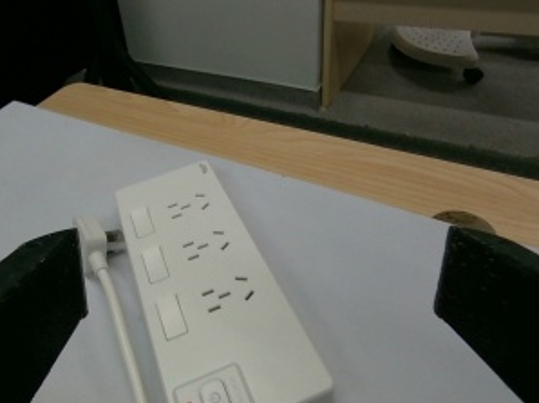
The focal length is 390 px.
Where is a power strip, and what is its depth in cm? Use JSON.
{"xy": [205, 290], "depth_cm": 25.3}
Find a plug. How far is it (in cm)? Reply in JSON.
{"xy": [91, 234], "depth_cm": 28.8}
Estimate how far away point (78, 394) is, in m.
0.242
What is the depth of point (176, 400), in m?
0.208
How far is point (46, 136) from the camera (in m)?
0.458
